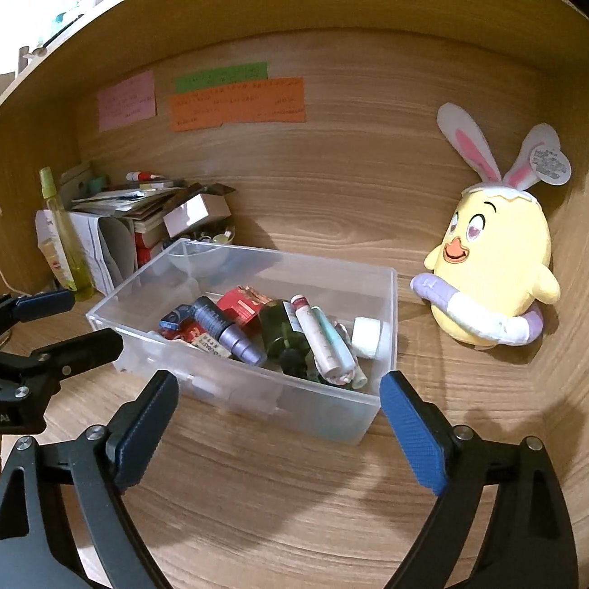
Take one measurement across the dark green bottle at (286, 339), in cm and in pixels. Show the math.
True span ≈ 3.6 cm
Edge pixels: (265, 349), (303, 333)
Span in the image = √((303 - 265)² + (349 - 333)²) = 41 px
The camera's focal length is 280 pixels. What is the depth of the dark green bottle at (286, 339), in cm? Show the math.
Depth = focal length · true span / span in the image = 280 · 3.6 / 41 = 24.6 cm
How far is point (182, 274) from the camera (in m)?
0.343
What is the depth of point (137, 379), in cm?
25.4
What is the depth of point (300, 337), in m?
0.243
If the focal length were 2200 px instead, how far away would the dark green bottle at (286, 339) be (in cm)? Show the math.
Depth = focal length · true span / span in the image = 2200 · 3.6 / 41 = 193.2 cm
